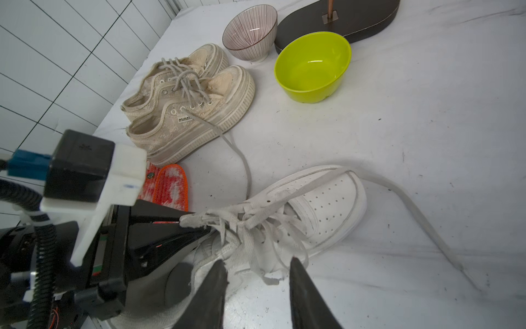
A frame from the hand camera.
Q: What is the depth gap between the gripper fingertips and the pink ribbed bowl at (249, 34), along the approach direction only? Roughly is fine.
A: Roughly 42 centimeters
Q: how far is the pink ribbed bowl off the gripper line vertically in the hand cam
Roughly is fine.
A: Up 15 centimeters
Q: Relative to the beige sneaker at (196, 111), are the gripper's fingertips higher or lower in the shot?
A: Lower
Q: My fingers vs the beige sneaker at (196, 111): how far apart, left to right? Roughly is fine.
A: Left 11 centimeters
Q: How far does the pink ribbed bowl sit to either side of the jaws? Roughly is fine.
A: Left 2 centimeters
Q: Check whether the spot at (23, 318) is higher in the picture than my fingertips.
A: No
